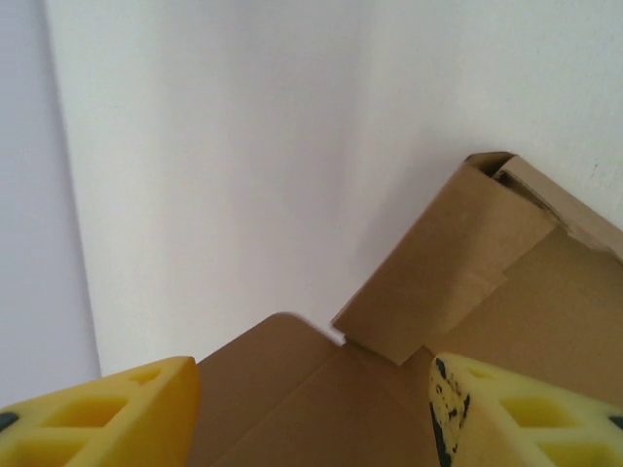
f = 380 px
the spot at (332, 283)/the spot at (144, 75) farther from lens: spot at (144, 75)
depth to the spot at (347, 68) (metres): 0.185
depth reading for the spot at (248, 257) (metres): 0.268
